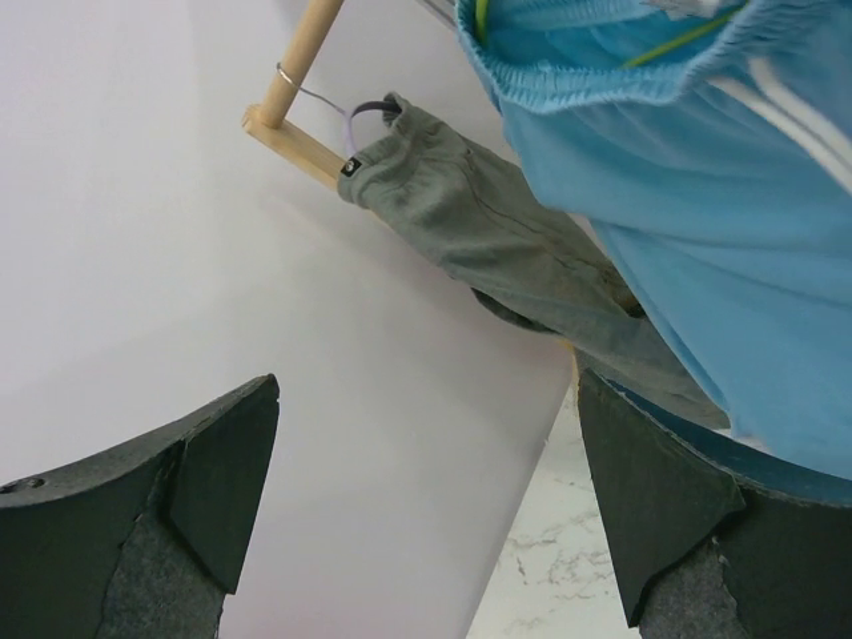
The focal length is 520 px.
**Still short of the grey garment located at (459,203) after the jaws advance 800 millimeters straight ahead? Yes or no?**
no

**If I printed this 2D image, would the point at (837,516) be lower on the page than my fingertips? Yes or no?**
yes

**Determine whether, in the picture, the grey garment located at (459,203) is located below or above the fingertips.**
above

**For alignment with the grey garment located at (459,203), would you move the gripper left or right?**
right

